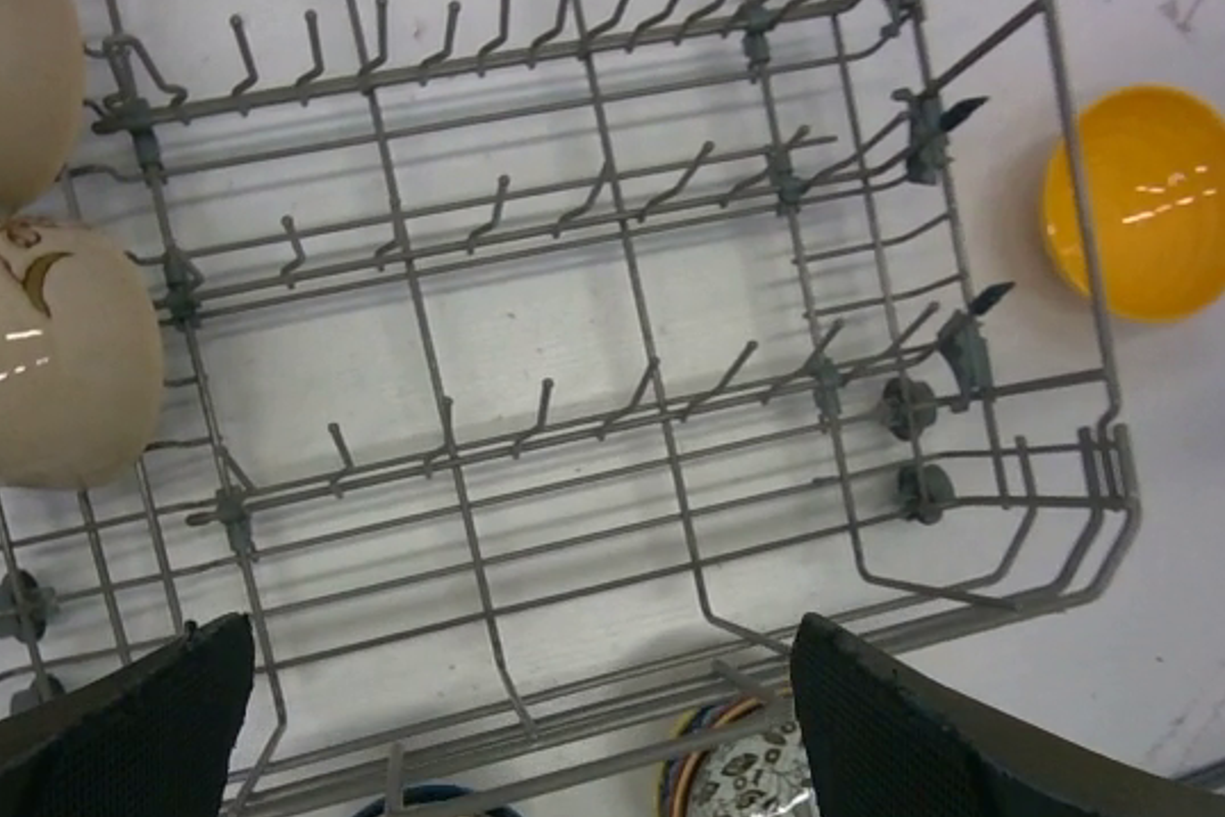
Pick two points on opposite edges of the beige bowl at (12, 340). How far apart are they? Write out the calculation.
Actual span ≈ 10.0 cm
Edge pixels: (11, 221), (11, 483)
Apparent span = 483 - 221 = 262 px
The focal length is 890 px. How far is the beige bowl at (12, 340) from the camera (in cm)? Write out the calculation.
Distance = focal length * actual span / apparent span = 890 * 10.0 / 262 = 34.0 cm
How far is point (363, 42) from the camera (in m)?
0.442
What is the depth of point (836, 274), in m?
0.490
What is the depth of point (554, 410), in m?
0.465
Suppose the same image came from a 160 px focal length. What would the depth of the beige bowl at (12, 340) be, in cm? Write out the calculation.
Distance = focal length * actual span / apparent span = 160 * 10.0 / 262 = 6.1 cm
